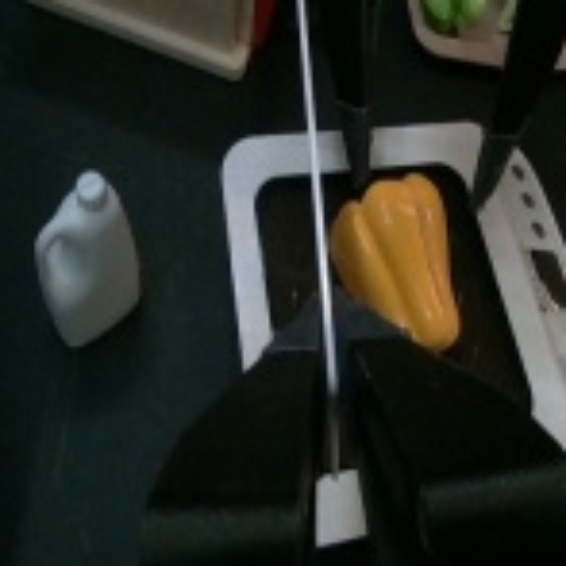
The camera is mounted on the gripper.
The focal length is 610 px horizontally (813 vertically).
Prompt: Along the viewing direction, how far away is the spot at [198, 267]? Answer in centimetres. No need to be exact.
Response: 30 centimetres

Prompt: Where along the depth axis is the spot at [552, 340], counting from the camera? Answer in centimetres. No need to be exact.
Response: 28 centimetres

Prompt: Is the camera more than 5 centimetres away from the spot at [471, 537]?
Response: yes

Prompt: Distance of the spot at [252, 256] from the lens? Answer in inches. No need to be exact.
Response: 11 inches

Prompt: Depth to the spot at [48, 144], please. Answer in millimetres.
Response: 321 millimetres

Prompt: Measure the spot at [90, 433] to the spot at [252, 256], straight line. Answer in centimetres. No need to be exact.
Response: 9 centimetres

